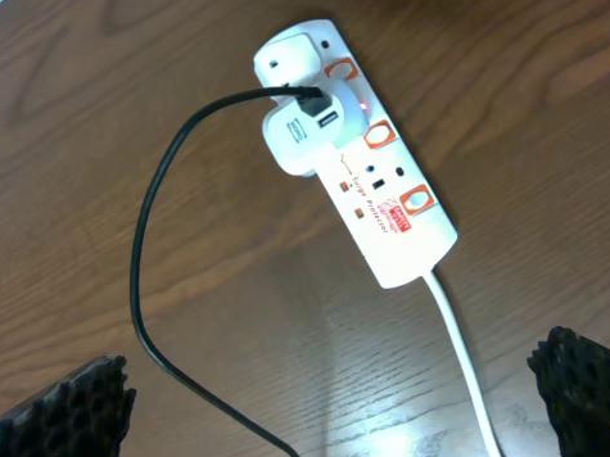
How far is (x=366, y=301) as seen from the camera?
32.7 centimetres

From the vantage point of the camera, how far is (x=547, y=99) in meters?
0.287

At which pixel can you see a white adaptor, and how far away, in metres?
[293,143], 0.277 metres

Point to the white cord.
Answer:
[461, 351]

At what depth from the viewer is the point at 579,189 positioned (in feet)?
0.930

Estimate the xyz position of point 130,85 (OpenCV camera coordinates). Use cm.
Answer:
(-15.6, -12.8, 37.5)

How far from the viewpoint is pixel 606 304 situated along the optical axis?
28.1 cm

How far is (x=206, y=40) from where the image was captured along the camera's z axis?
13.87 inches

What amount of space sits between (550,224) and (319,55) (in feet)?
0.670

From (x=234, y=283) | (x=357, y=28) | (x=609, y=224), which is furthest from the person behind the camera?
(x=234, y=283)

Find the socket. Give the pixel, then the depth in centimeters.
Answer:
(387, 218), 29.6 centimeters

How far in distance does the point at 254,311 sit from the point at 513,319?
0.659ft

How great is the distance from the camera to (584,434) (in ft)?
0.230

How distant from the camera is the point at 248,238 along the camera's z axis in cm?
35.1

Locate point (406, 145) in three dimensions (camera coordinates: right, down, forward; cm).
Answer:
(7.7, -6.3, 31.4)

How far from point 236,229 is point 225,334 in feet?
0.301

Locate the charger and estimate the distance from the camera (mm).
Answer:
(346, 116), 268 mm

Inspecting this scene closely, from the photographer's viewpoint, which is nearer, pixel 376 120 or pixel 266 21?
pixel 376 120

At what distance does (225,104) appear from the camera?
21.0cm

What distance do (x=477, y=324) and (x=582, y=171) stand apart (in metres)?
0.131

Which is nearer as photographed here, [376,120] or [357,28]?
[376,120]
